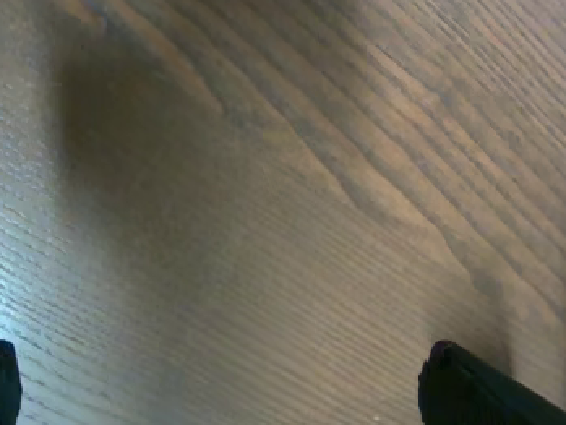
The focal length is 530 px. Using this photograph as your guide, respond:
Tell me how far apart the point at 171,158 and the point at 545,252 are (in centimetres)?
21.8

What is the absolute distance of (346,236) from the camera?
0.258 m

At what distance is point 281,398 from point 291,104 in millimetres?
136

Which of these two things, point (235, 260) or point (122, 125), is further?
point (235, 260)

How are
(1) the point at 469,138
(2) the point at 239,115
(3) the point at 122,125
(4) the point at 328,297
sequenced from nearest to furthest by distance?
(3) the point at 122,125 → (2) the point at 239,115 → (4) the point at 328,297 → (1) the point at 469,138

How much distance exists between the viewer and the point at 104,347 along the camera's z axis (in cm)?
21.5

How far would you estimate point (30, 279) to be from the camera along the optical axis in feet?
0.654

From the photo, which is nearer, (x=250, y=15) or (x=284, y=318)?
(x=250, y=15)

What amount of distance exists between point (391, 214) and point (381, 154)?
1.18 inches

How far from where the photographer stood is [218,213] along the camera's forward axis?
22.9 centimetres

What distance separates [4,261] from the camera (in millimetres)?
194

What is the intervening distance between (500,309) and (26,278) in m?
0.242

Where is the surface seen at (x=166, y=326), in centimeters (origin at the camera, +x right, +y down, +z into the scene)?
(-5.1, 4.9, 22.5)

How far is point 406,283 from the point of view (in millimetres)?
275

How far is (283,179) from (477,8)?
0.138 meters

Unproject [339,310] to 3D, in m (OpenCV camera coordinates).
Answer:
(0.026, 0.047, 0.261)

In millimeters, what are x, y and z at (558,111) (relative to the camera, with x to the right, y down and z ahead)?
(150, -56, 307)

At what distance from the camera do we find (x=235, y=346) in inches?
9.45

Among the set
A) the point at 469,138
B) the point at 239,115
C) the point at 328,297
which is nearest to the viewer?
the point at 239,115

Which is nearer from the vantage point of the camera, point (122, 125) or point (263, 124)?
point (122, 125)

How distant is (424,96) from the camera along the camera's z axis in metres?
0.268

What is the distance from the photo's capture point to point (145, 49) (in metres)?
0.208

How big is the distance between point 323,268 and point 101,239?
0.342 ft
